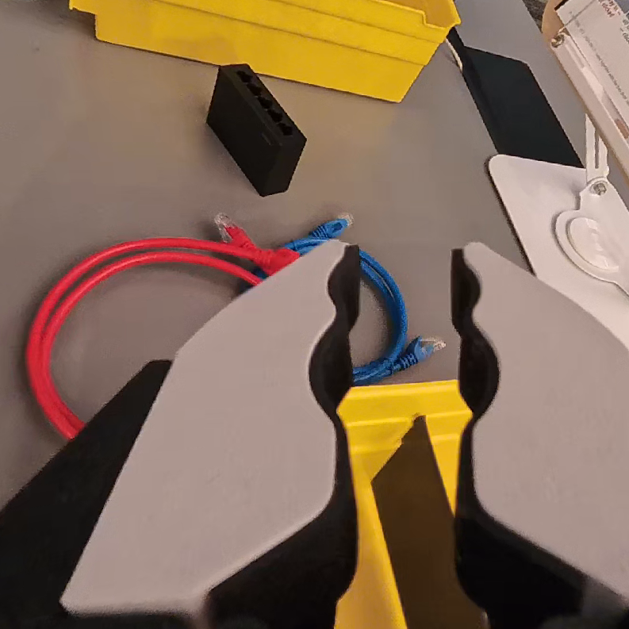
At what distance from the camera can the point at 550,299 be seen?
0.102 metres

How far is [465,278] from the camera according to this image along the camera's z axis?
0.113 meters

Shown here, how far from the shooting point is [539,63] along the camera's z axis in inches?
30.04

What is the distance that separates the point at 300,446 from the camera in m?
0.083

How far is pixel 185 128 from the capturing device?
497 millimetres

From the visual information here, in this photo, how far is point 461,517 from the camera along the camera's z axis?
0.072 metres

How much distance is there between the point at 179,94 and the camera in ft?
1.692

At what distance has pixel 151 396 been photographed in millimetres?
94

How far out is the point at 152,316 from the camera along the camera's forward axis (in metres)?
0.398
